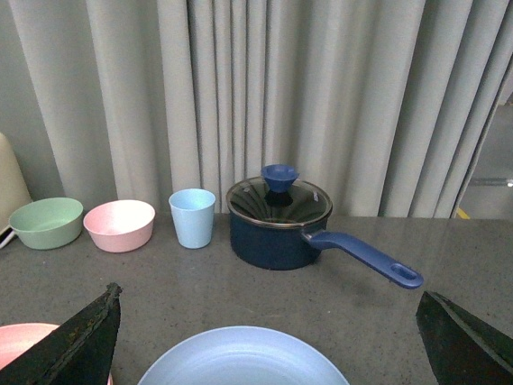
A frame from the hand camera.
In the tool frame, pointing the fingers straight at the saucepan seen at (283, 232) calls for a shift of 5.8 cm right and 20.3 cm down.
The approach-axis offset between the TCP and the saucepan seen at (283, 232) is 36.3 cm.
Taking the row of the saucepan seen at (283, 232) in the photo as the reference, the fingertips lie below it.
